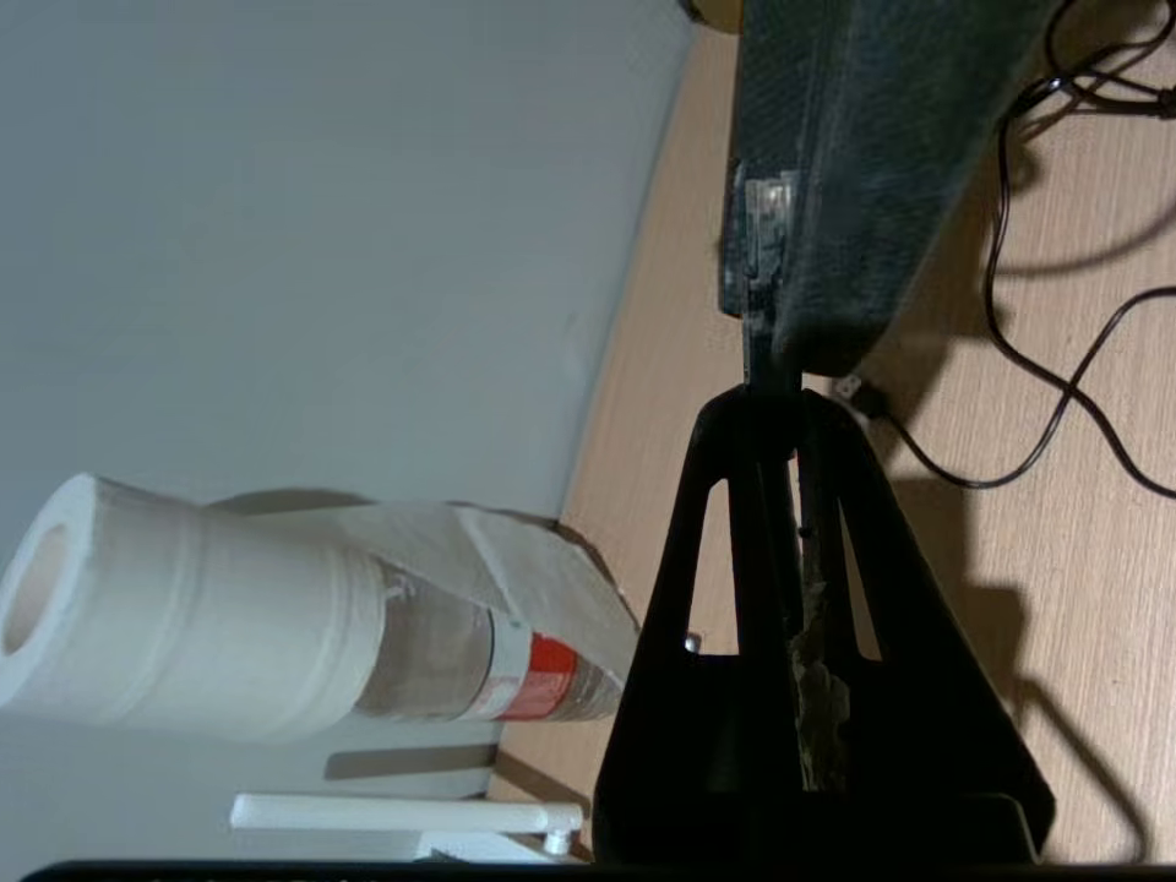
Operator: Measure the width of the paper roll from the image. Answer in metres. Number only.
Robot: 0.073
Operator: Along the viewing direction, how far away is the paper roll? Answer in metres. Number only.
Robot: 0.257
